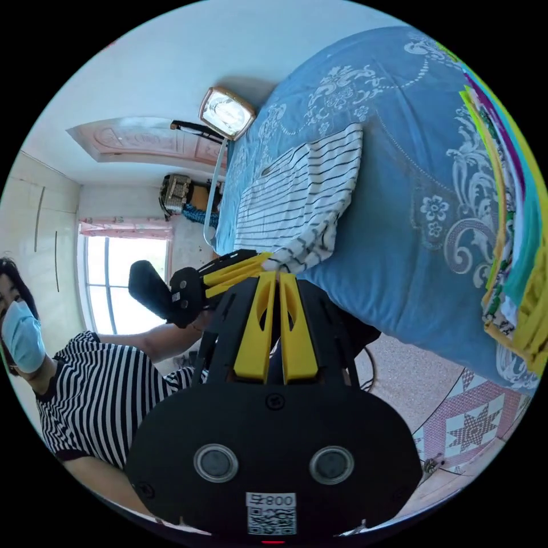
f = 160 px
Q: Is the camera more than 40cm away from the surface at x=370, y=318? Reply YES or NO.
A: NO.
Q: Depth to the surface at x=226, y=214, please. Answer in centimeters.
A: 107.1cm.
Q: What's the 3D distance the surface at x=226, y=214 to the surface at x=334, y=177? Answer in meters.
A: 0.949m.
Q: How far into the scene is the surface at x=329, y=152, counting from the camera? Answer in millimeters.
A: 300mm.
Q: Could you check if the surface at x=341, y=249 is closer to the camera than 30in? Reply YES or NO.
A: YES.
